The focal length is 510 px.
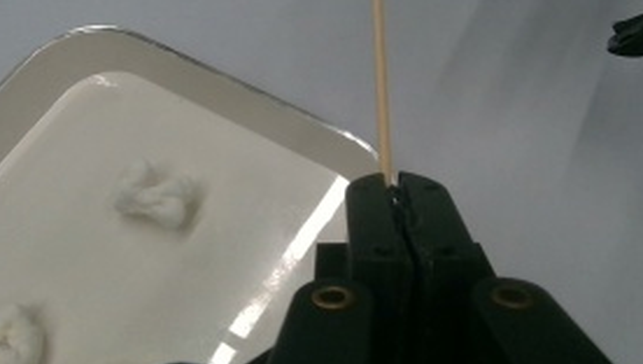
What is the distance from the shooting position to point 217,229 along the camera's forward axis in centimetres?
17.6

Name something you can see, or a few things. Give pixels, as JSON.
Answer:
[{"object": "thin wooden skewer", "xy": [380, 57]}]

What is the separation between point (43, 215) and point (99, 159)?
2.7 cm

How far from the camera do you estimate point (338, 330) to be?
64mm

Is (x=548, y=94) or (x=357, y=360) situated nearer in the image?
(x=357, y=360)

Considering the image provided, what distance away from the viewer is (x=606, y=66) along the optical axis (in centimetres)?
20.0

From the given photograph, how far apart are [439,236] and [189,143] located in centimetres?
13.1

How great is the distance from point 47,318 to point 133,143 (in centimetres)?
6.7

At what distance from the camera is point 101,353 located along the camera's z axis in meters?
0.161

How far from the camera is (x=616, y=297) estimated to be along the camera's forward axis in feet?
0.533

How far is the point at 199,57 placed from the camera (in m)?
0.211

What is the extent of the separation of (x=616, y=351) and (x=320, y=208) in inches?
4.17

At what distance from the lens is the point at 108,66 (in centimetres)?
20.3

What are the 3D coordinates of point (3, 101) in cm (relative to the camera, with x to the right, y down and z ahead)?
(-11.5, -2.9, 18.6)

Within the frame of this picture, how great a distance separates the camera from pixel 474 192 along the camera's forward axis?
0.180 meters

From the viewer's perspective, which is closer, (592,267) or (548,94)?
(592,267)

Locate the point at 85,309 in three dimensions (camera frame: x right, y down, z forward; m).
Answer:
(-0.077, 0.042, 0.167)

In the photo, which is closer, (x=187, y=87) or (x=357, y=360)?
(x=357, y=360)
